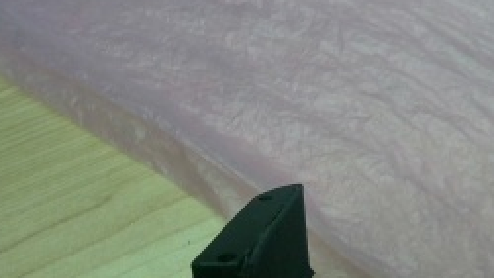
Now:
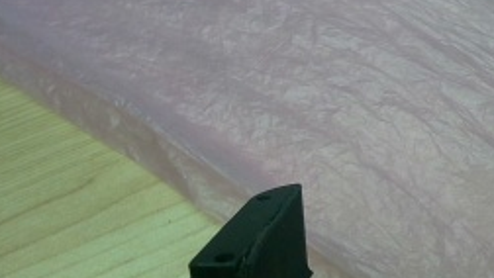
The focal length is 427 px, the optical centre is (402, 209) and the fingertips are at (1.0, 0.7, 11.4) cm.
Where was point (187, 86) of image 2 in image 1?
[213, 95]
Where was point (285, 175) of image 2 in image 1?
[319, 187]
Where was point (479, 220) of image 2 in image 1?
out of view
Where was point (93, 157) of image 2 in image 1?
[110, 173]
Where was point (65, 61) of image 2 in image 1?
[90, 73]
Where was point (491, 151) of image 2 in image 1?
out of view
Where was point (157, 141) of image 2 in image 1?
[186, 155]
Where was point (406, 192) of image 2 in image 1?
[445, 204]
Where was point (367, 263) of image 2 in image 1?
out of view
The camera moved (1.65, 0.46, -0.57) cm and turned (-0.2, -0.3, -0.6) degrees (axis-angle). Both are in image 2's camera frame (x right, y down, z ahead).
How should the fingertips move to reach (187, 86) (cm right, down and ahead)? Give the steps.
Same point in image 1: (213, 95)
Lens distortion: small
Corrected for the turn = (213, 95) rotated by (0.2, 0.3, 0.6) degrees = (217, 92)
Parallax in x = 217 - 187 = 30 px
Pixels from centre = 217 - 402 = -185 px
Depth = (focal length · move right - pixels from centre · move ahead) / parallax = (427 · 1.65 - (-185) · (-0.57)) / 30 = (704.55 - 105.45) / 30 = 599.1 / 30 = 20.0 cm
Right of the camera = (x - centre x) · depth / focal length = (187 - 402) · 20.0 / 427 = -10.1 cm
Down from the camera = (y - centre y) · depth / focal length = (86 - 209) · 20.0 / 427 = -5.8 cm
From the fingertips = (right, down, depth) - fingertips = (-10.1, -5.8, 20.0) - (1.0, 0.7, 11.4) = (-11.1, -6.5, 8.6) cm
Between the fingers? no
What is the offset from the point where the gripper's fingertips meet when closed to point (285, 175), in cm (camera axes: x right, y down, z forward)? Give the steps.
Same point in image 1: (319, 187)
Lens distortion: small
Corrected for the turn = (319, 187) rotated by (0.2, 0.3, 0.6) degrees = (322, 185)
Parallax in x = 322 - 285 = 37 px
Pixels from centre = 322 - 402 = -80 px
Depth = (focal length · move right - pixels from centre · move ahead) / parallax = (427 · 1.65 - (-80) · (-0.57)) / 37 = (704.55 - 45.6) / 37 = 658.95 / 37 = 17.8 cm
Right of the camera = (x - centre x) · depth / focal length = (285 - 402) · 17.8 / 427 = -4.9 cm
Down from the camera = (y - centre y) · depth / focal length = (175 - 209) · 17.8 / 427 = -1.4 cm
From the fingertips = (right, down, depth) - fingertips = (-4.9, -1.4, 17.8) - (1.0, 0.7, 11.4) = (-5.9, -2.1, 6.4) cm
Between the fingers? no
